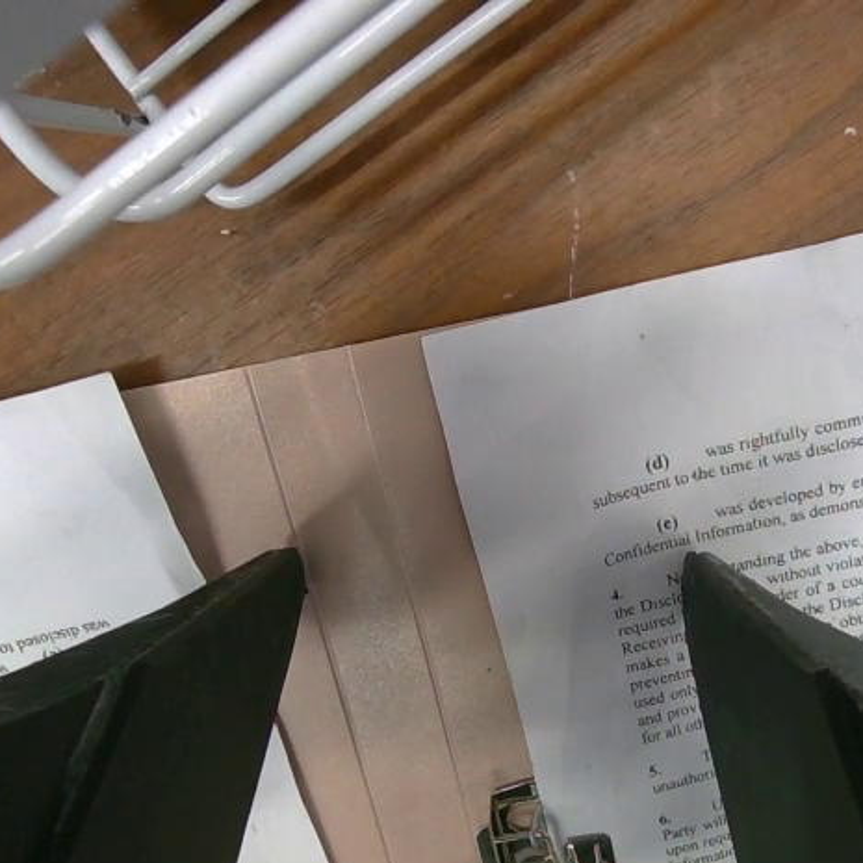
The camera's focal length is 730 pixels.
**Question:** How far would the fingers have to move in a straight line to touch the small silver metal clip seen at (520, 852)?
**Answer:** About 0.065 m straight-line.

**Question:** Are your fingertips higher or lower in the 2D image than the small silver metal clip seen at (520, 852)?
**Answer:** In the 2D image, the fingertips appear higher than the small silver metal clip seen at (520, 852).

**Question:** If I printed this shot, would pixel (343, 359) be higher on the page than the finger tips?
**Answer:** Yes.

